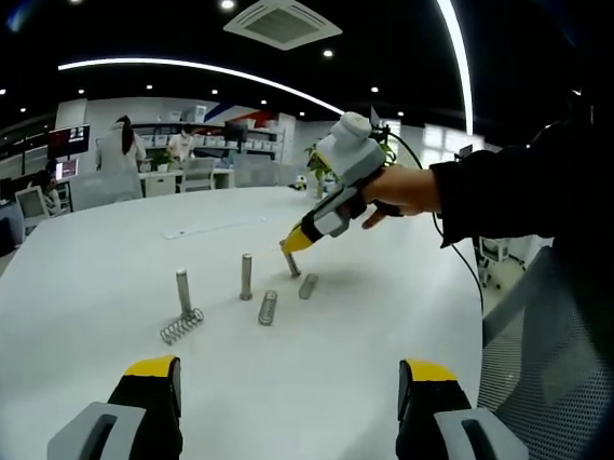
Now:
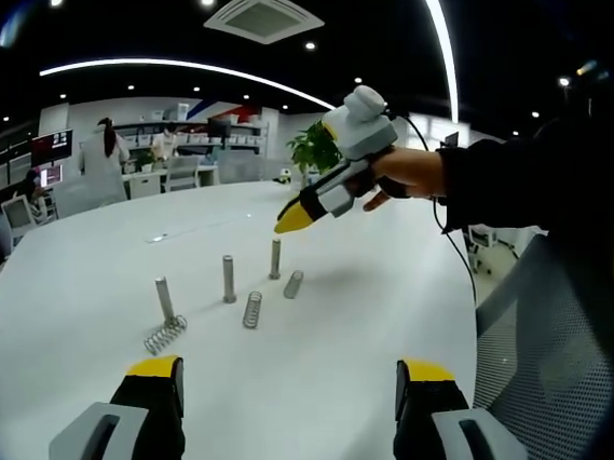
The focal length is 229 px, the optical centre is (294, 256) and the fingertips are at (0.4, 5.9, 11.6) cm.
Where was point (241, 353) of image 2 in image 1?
[253, 350]
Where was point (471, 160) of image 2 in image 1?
[465, 175]
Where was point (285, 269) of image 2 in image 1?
[302, 270]
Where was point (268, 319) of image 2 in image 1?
[282, 318]
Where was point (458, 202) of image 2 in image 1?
[453, 217]
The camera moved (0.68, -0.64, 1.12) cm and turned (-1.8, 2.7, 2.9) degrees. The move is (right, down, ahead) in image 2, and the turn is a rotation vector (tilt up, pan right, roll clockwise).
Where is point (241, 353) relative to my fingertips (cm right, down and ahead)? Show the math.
Same point in image 1: (253, 350)
Lens distortion: too large to triangulate
Estimated depth ≈ 19.6 cm
Right of the camera ≈ -4.9 cm
Down from the camera ≈ 9.0 cm
From the fingertips = (right, down, depth) - fingertips = (-4.9, 9.0, 19.6) - (0.4, 5.9, 11.6) = (-5.3, 3.1, 8.0) cm
Between the fingers? no
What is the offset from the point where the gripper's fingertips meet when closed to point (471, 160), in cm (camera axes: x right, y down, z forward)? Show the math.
Same point in image 1: (465, 175)
Lens distortion: too large to triangulate
Estimated depth ≈ 18.5 cm
Right of the camera ≈ 20.2 cm
Down from the camera ≈ -11.0 cm
From the fingertips = (right, down, depth) - fingertips = (20.2, -11.0, 18.5) - (0.4, 5.9, 11.6) = (19.8, -16.9, 6.9) cm
Between the fingers? no
